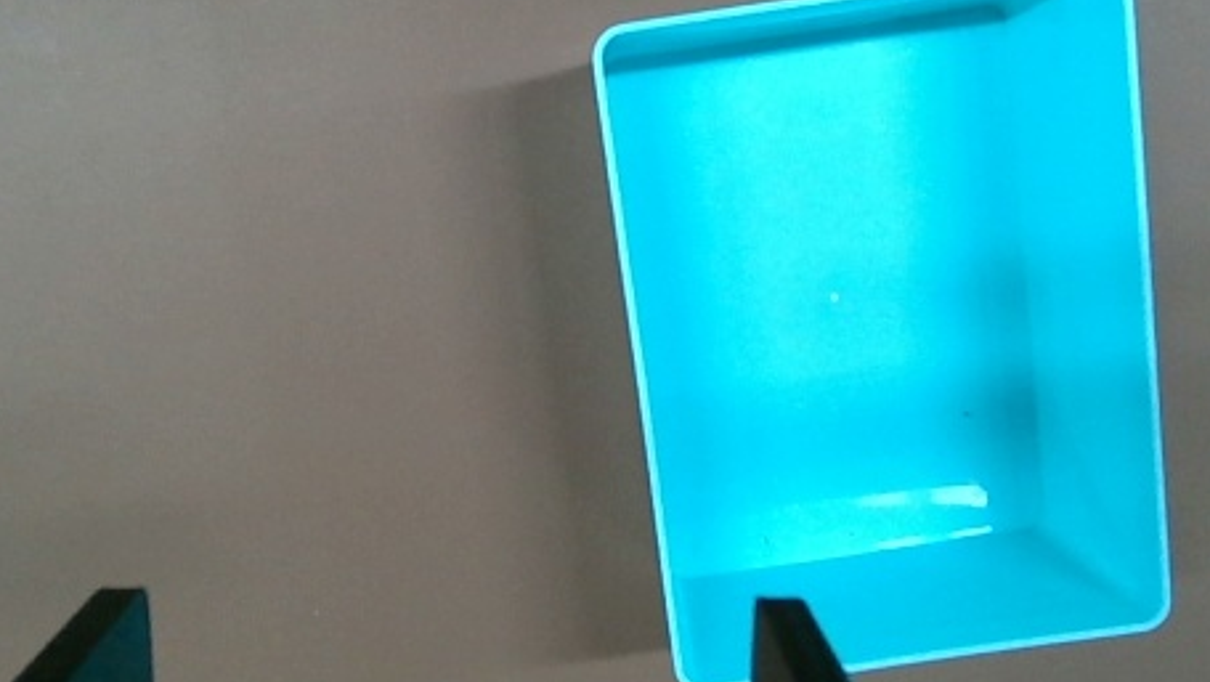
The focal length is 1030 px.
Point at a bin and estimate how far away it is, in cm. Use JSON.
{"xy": [884, 293], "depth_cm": 58.0}
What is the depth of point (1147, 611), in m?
0.502
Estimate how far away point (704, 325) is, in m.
0.580
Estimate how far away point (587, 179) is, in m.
0.571
